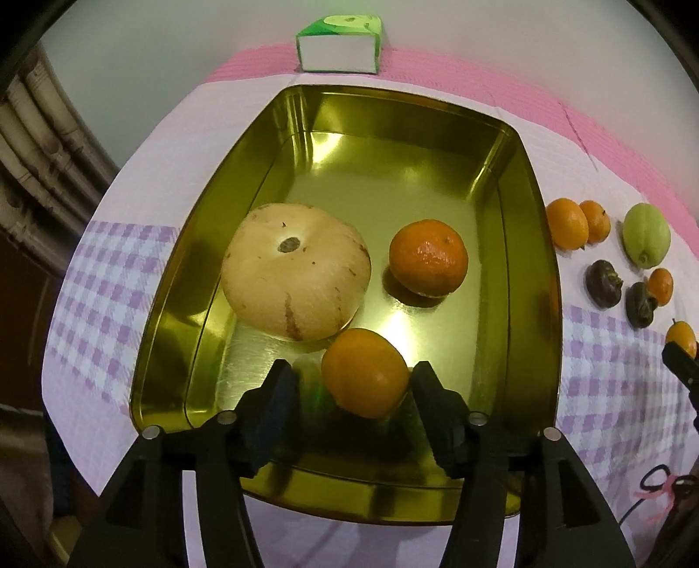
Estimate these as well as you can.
How wide should I open the fingers to get around the orange?
3.8 cm
What's the camera's distance to the mandarin?
11.8 cm
The orange is how far from the camera?
10.0 cm
Depth comparison between the pale melon and the gold-lined red tin: which is farther?
The gold-lined red tin
